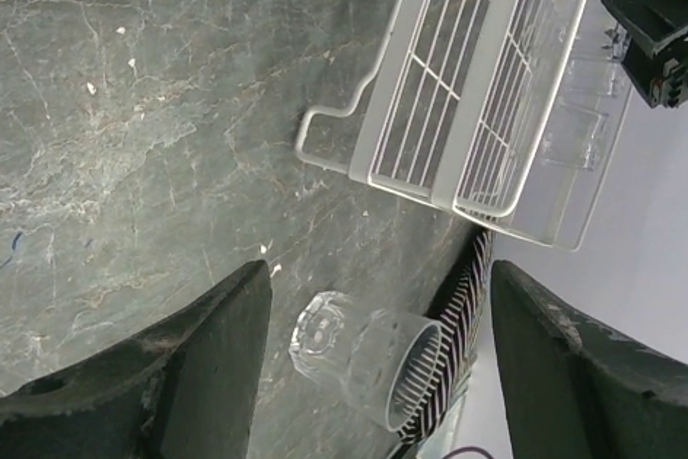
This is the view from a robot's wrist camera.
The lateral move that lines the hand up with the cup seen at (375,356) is 0.5 cm to the left.
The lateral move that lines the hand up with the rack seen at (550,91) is 8.8 cm to the right.
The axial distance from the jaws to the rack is 14.7 cm.
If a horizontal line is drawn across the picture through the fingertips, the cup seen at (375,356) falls below it.
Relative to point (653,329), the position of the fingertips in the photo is higher.
